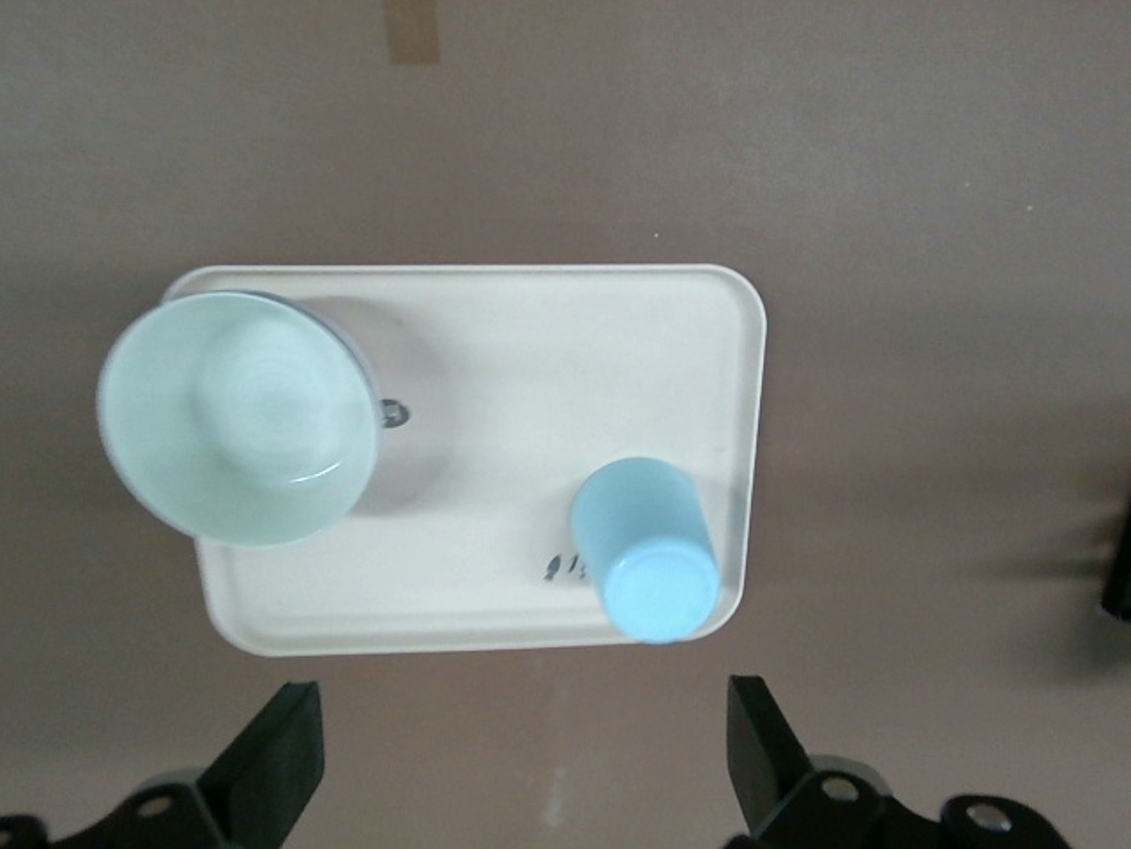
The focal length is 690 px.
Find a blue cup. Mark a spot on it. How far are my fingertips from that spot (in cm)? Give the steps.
Where the fingertips would meet: pixel (528, 691), depth ≈ 16.4 cm
Blue cup: pixel (649, 570), depth ≈ 30.4 cm
Forward = object depth - fingertip depth = 30.4 - 16.4 = 14.0 cm
Right of the fingertips ≈ 4.5 cm
Down from the fingertips ≈ -0.1 cm
Straight-line distance = √(forward² + right² + down²) = √(14.0² + 4.5² + (-0.1)²) = 14.7 cm
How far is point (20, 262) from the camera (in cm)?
32.8
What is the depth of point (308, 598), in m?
0.393
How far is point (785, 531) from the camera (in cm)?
40.5
